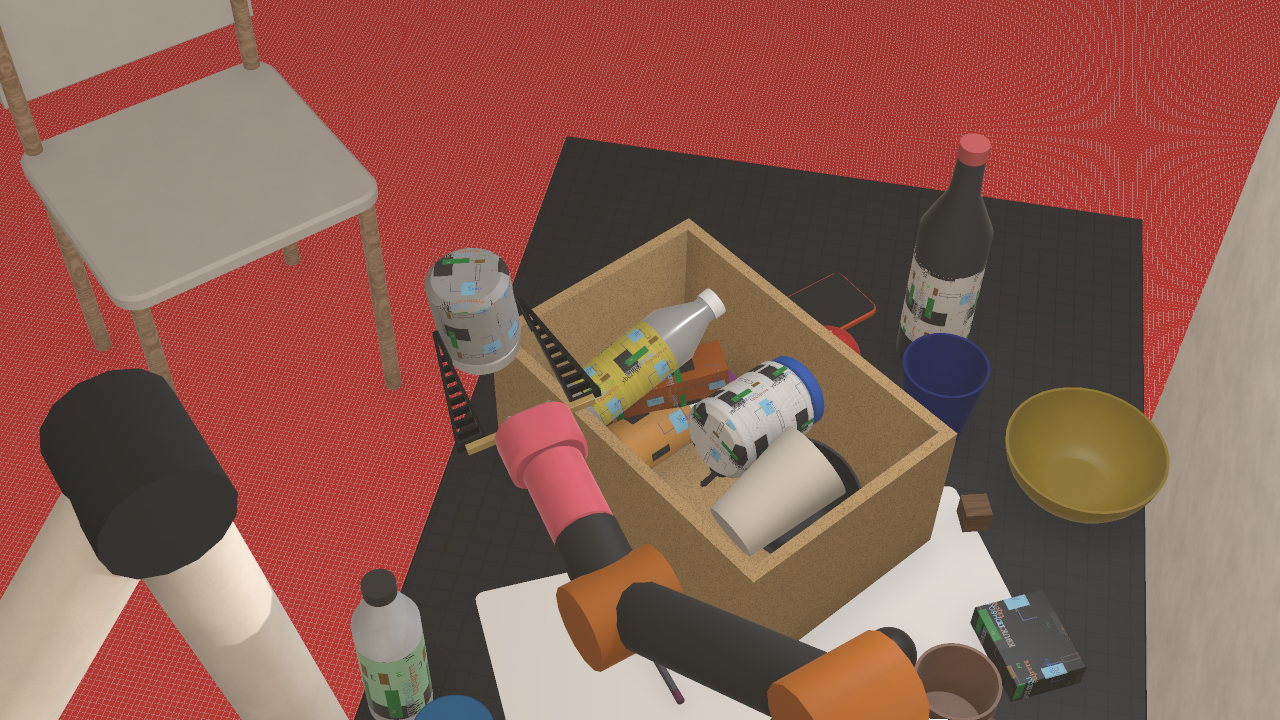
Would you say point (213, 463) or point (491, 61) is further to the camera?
point (491, 61)

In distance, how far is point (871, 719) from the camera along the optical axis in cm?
96.3

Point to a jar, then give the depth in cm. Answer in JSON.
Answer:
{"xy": [474, 309], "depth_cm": 131.3}

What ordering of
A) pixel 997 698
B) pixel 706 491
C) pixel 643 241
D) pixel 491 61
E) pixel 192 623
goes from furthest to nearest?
pixel 491 61, pixel 643 241, pixel 706 491, pixel 997 698, pixel 192 623

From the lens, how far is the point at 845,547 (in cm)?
146.4

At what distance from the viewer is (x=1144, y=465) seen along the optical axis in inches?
64.58

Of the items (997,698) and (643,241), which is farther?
(643,241)

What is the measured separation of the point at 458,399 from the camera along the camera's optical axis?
4.300 ft

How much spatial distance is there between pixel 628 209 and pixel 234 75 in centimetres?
101.8

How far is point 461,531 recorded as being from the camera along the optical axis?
160.9 cm

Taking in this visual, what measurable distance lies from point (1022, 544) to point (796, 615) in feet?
0.904

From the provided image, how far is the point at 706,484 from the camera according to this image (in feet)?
5.397

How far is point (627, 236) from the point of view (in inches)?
74.79

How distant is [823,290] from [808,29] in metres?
1.810

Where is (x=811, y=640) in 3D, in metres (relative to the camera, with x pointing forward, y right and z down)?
(1.528, 0.165, 0.270)

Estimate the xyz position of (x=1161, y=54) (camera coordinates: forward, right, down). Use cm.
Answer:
(347.0, 114.1, -66.8)

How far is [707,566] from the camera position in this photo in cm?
142.7

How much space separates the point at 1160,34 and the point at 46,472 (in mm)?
2487
